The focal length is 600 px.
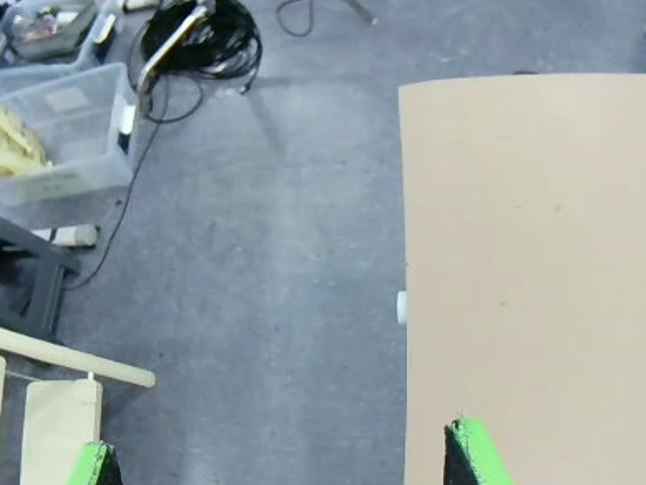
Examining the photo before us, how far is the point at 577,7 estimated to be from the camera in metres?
1.671

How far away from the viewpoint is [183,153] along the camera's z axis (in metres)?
1.725

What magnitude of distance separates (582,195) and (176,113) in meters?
1.519

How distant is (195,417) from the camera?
54.43 inches

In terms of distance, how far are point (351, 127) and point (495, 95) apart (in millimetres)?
1120

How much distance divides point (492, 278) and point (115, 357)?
1254 mm

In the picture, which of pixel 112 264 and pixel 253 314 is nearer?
pixel 253 314

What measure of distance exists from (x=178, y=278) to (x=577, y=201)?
1.232 metres

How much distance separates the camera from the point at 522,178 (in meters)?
0.501

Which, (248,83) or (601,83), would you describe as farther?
(248,83)

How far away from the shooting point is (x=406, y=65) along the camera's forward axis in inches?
66.59

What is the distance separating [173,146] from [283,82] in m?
0.381

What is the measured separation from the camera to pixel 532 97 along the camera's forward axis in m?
0.532

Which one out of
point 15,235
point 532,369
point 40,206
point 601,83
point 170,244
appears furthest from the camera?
point 40,206

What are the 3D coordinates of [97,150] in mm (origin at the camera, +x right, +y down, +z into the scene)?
(-708, -300, 1799)

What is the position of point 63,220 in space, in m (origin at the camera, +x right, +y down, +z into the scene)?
(-0.789, -0.076, 1.724)

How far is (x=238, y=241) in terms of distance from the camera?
1.562 meters

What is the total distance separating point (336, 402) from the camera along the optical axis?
1.337 metres

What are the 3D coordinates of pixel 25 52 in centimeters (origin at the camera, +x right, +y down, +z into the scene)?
(-104.9, -70.5, 191.0)

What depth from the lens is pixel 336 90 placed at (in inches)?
67.05

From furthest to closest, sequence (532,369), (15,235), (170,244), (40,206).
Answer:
(40,206)
(170,244)
(15,235)
(532,369)

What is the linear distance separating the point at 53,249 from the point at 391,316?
0.918 m

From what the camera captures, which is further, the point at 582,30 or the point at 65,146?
the point at 65,146
